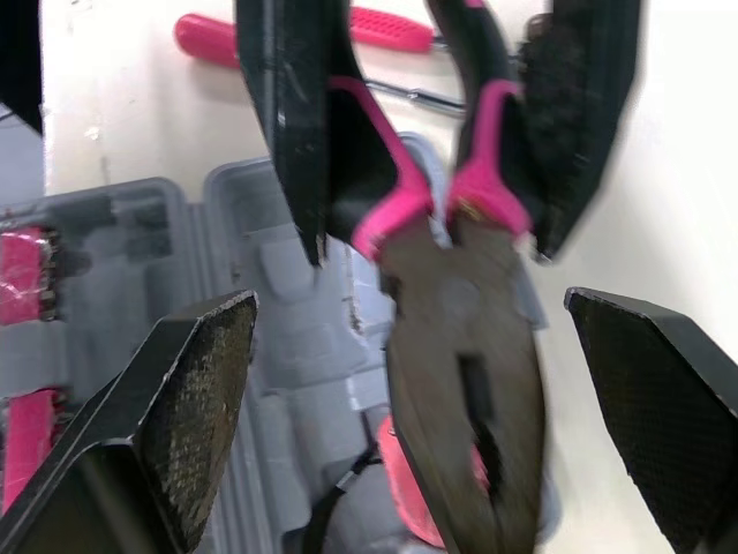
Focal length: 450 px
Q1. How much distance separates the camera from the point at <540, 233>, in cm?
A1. 9.7 cm or so.

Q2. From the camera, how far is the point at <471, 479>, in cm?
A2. That's 7.2 cm.

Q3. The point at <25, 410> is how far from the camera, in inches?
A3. Roughly 7.0 in from the viewpoint.

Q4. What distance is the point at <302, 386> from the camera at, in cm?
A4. About 20.3 cm from the camera.

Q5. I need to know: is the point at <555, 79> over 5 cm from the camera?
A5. yes

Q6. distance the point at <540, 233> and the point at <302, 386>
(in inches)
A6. The distance is about 5.4 in.

